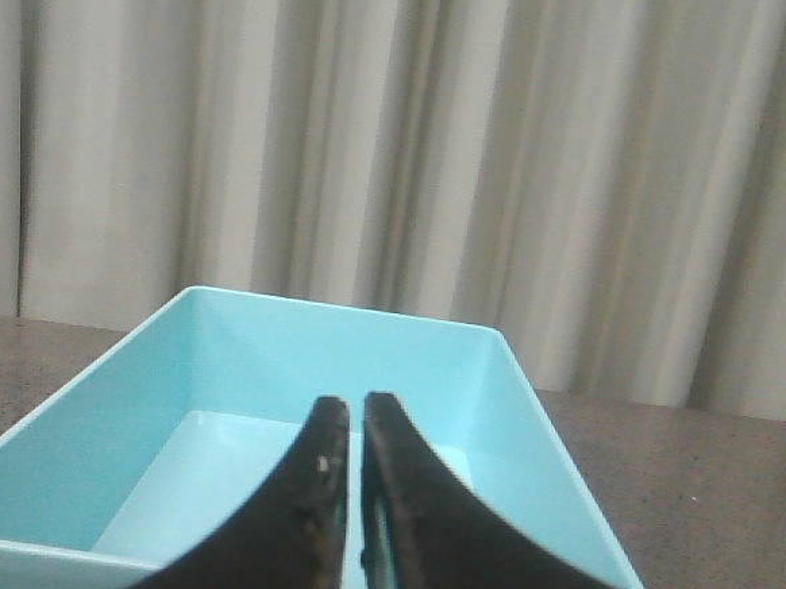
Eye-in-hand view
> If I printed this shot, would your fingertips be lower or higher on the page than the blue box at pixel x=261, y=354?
Lower
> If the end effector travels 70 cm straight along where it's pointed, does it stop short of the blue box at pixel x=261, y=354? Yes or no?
No
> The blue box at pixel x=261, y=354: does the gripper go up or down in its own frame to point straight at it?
Down
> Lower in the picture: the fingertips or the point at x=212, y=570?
The point at x=212, y=570
